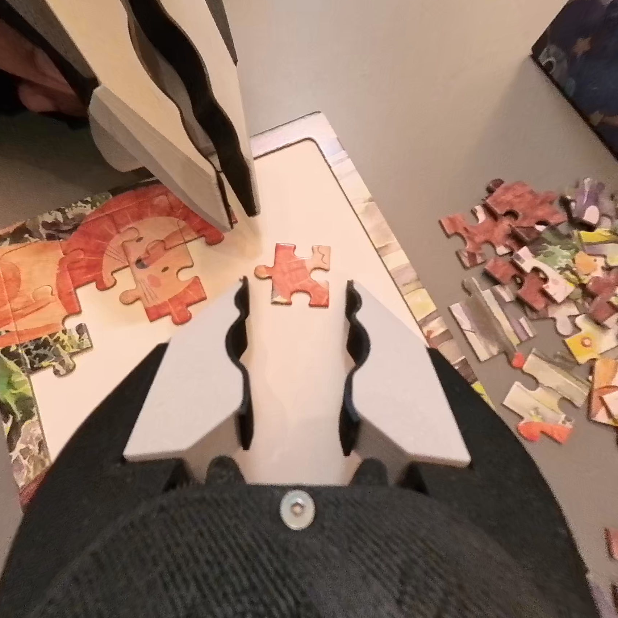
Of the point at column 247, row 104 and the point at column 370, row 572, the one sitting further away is the point at column 247, row 104.
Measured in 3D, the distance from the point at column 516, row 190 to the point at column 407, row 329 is 0.132 m.
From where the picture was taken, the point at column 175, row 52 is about 0.119 m away.
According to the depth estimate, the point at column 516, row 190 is 0.169 m from the camera.
